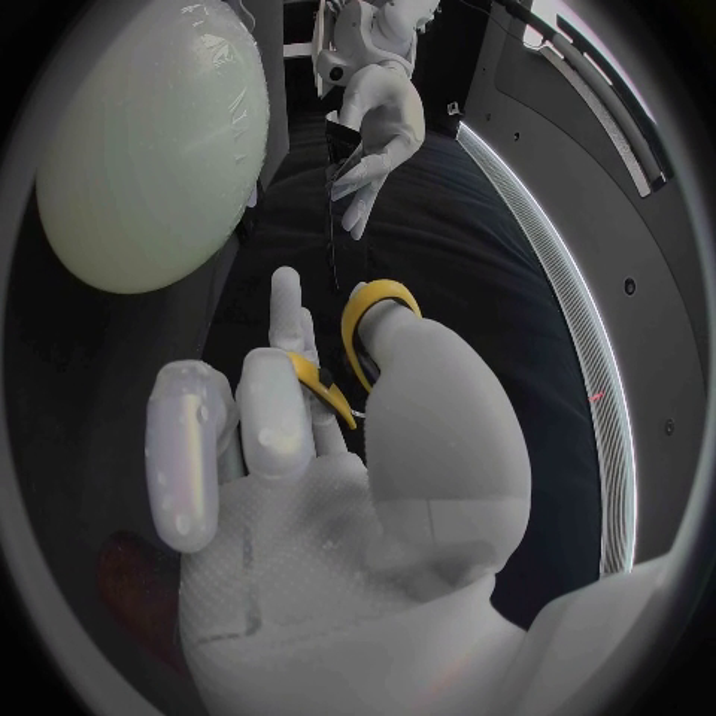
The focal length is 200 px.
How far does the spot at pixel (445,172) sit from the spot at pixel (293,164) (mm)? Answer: Somewhere around 1127 mm.
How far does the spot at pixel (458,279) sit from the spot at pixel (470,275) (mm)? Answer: Somewhere around 94 mm.
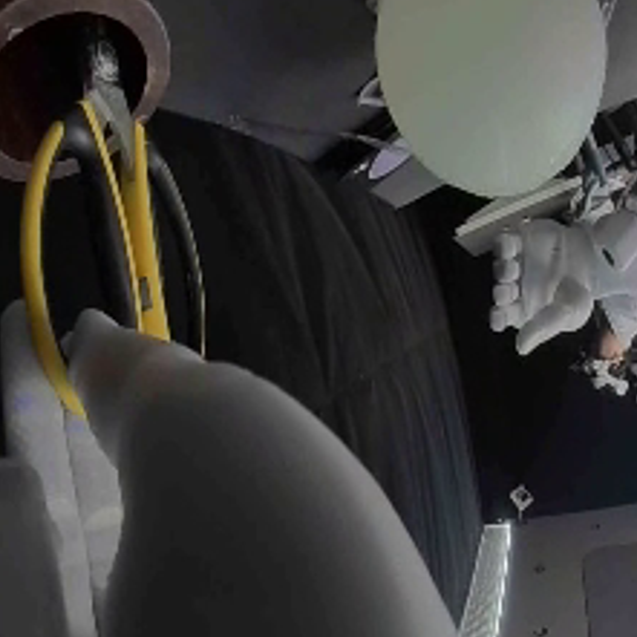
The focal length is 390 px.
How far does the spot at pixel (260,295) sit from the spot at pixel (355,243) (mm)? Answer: Somewhere around 706 mm.
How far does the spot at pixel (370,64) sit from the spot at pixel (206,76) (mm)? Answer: Somewhere around 176 mm.
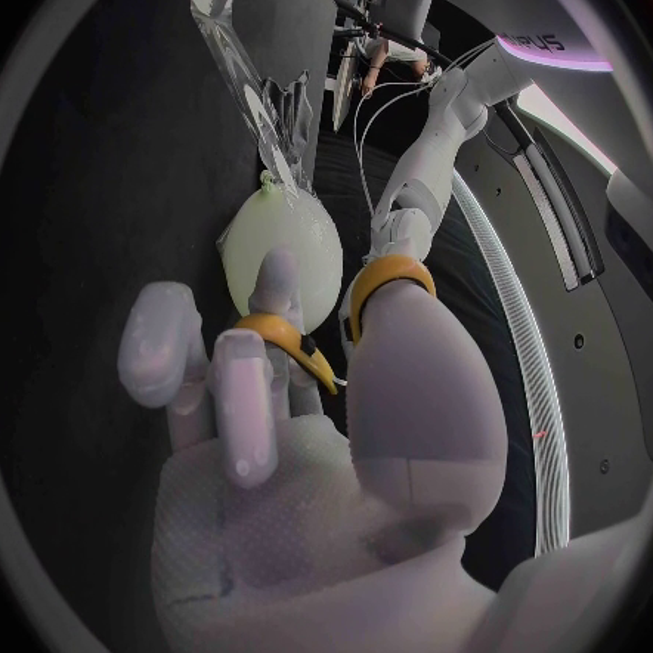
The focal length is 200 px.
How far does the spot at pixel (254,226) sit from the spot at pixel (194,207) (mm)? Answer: Somewhere around 66 mm.
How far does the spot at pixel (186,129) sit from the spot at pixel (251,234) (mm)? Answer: Somewhere around 105 mm.
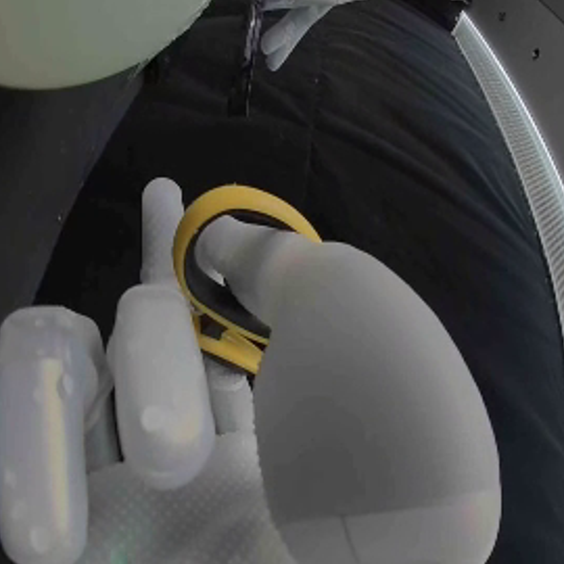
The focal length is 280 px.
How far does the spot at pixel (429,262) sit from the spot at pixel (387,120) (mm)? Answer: Somewhere around 481 mm.
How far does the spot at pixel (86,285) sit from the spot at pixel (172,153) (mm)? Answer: Somewhere around 327 mm.
